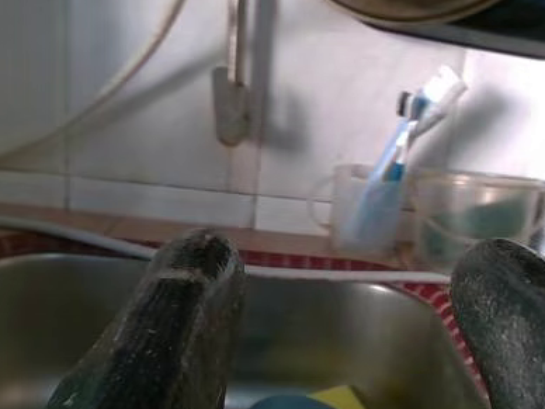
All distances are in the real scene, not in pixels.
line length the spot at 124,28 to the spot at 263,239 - 23.5 centimetres
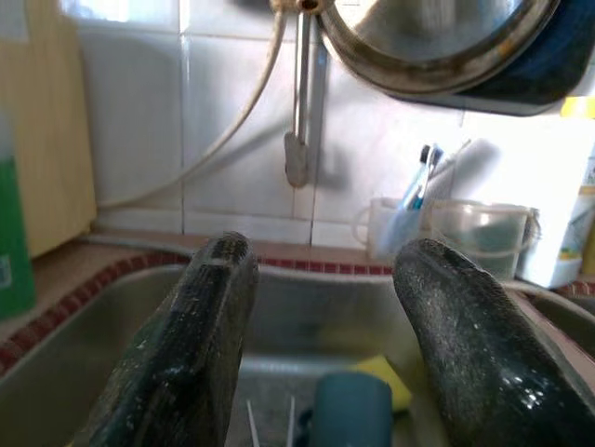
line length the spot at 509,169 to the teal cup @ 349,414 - 37.7 centimetres
